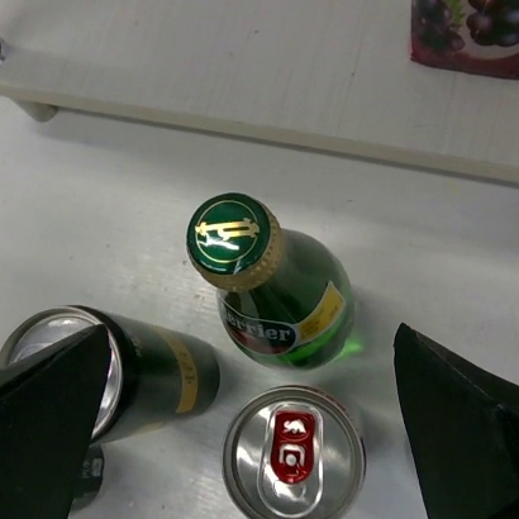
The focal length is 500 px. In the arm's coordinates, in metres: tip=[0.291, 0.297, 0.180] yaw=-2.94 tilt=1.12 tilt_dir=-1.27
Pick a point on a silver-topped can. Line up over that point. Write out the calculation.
Silver-topped can: pixel (295, 461)
Where the gripper would land: (293, 359)
Error right in the image ≈ 0.006 m
Error up in the image ≈ -0.039 m
Image right, in the arm's axes = (cos(yaw), sin(yaw)) = (cos(-2.94), sin(-2.94)) = (-0.980, -0.200)
Image up, in the arm's axes = (-sin(yaw), cos(yaw)) = (0.200, -0.980)
Move = error right × image right + error up × image up = 0.006 × (-0.980, -0.200) + (-0.039) × (0.200, -0.980) = (-0.014, 0.037) m
Goal = tip + move = (0.291, 0.297) + (-0.014, 0.037) = (0.277, 0.334) m
Length of the move = √((-0.014)² + 0.037²) = 0.040 m
Already lined up (within 0.02 m)? 0.040 ≥ 0.02, so no
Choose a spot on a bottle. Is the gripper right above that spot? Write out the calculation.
Bottle: pixel (286, 309)
Where the gripper would land: (293, 359)
Error right in the image ≈ 0.005 m
Error up in the image ≈ 0.015 m
Image right, in the arm's axes = (cos(yaw), sin(yaw)) = (cos(-2.94), sin(-2.94)) = (-0.980, -0.200)
Image up, in the arm's axes = (-sin(yaw), cos(yaw)) = (0.200, -0.980)
Move = error right × image right + error up × image up = 0.005 × (-0.980, -0.200) + 0.015 × (0.200, -0.980) = (-0.002, -0.016) m
Goal = tip + move = (0.291, 0.297) + (-0.002, -0.016) = (0.289, 0.281) m
Length of the move = √((-0.002)² + (-0.016)²) = 0.016 m
Lined up (within 0.02 m)? 0.016 < 0.02, so yes
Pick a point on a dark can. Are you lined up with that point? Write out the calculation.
Dark can: pixel (162, 372)
Where the gripper would land: (293, 359)
Error right in the image ≈ -0.056 m
Error up in the image ≈ -0.006 m
Image right, in the arm's axes = (cos(yaw), sin(yaw)) = (cos(-2.94), sin(-2.94)) = (-0.980, -0.200)
Image up, in the arm's axes = (-sin(yaw), cos(yaw)) = (0.200, -0.980)
Move = error right × image right + error up × image up = -0.056 × (-0.980, -0.200) + (-0.006) × (0.200, -0.980) = (0.054, 0.017) m
Goal = tip + move = (0.291, 0.297) + (0.054, 0.017) = (0.345, 0.314) m
Length of the move = √(0.054² + 0.017²) = 0.057 m
Lined up (within 0.02 m)? 0.057 ≥ 0.02, so no
